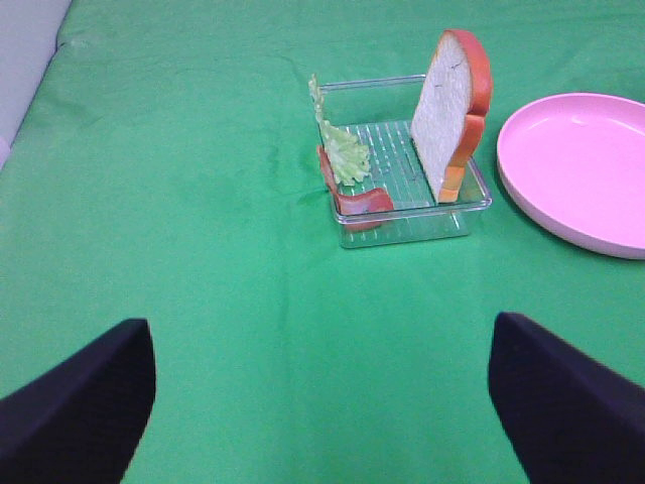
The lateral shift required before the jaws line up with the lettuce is 0.03 m to the right.
